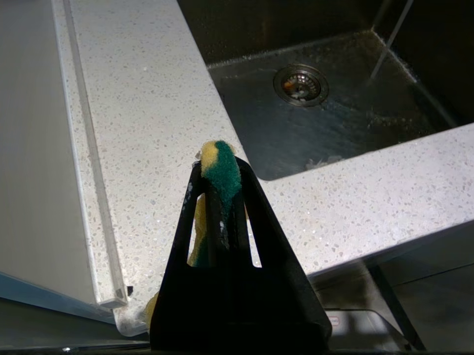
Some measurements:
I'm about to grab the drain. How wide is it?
12.0 cm

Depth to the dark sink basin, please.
73.2 cm

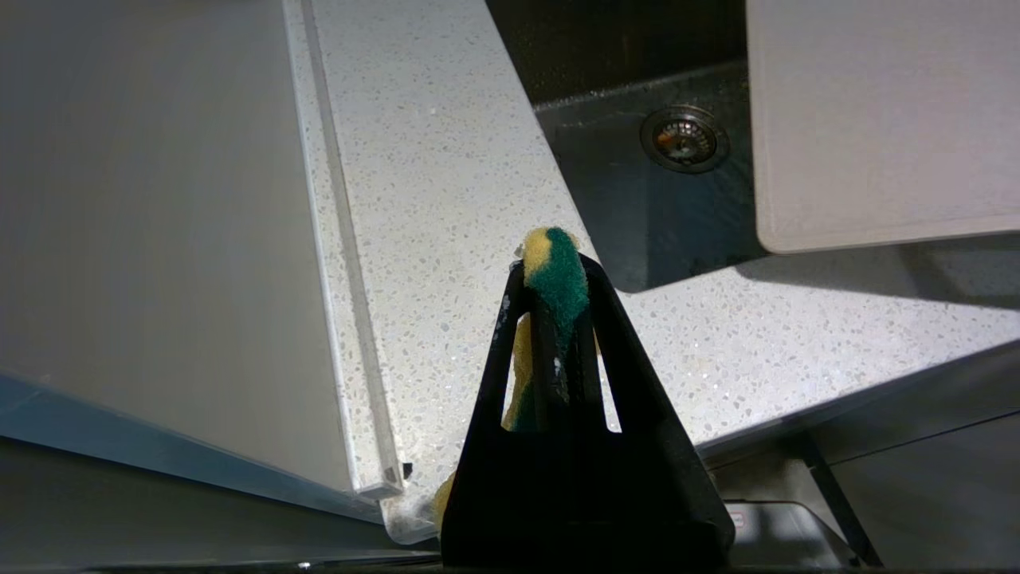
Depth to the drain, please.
69.8 cm

